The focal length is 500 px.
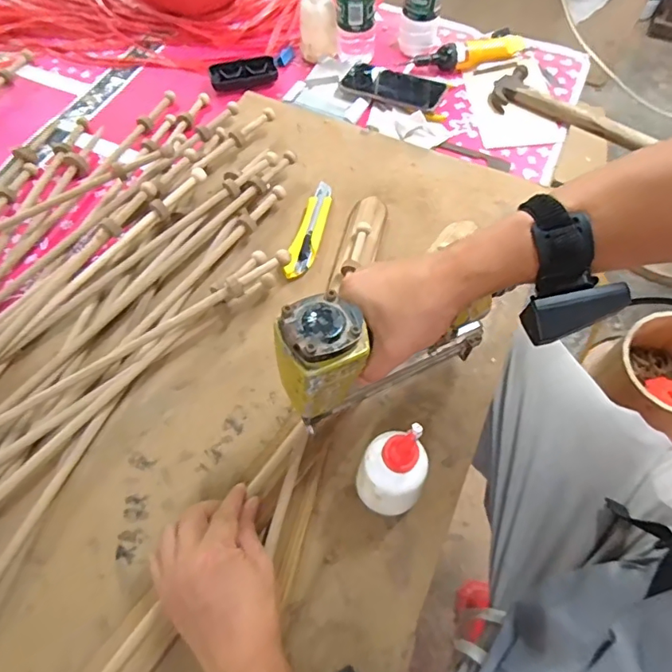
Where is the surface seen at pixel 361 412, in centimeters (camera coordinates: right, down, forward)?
(2.7, 8.3, 54.3)

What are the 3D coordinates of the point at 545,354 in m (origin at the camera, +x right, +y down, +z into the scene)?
(0.256, 0.023, 0.612)

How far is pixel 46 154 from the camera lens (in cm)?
72.8

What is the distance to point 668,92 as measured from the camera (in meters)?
1.657

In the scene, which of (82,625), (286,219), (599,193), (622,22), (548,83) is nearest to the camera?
(599,193)

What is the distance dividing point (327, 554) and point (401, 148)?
1.808 ft

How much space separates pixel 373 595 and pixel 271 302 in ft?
1.108

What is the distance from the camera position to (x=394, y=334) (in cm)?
37.6

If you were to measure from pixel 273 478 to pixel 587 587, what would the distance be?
0.975 ft

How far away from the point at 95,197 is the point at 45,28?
1.251ft

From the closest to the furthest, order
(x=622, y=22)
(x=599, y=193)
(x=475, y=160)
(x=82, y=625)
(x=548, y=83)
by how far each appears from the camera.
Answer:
1. (x=599, y=193)
2. (x=82, y=625)
3. (x=475, y=160)
4. (x=548, y=83)
5. (x=622, y=22)

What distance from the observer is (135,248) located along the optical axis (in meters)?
0.633

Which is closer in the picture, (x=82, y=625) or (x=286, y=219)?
(x=82, y=625)

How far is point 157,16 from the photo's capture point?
2.794 feet

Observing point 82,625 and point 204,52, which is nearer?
point 82,625

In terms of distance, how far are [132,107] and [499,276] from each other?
0.674 meters

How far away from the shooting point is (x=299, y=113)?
0.746 meters

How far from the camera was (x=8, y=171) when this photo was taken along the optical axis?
69.9 centimetres

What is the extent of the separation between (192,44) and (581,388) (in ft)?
2.628

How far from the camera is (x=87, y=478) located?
0.505 metres

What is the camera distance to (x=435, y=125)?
0.750m

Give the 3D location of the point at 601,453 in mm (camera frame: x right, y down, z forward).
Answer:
(290, 128, 545)

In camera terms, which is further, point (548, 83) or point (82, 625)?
point (548, 83)
